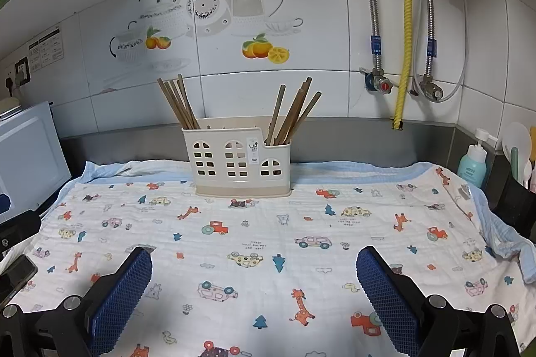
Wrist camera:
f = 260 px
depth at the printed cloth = 26.2 centimeters
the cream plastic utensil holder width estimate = 18.8 centimeters
